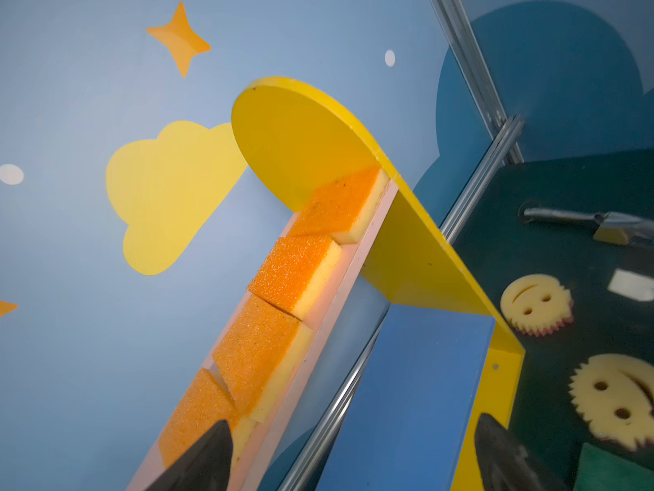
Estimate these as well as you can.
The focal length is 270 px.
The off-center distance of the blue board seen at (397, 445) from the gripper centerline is 7.1 cm right.
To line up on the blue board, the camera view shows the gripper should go down.
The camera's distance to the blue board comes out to 39.1 cm.
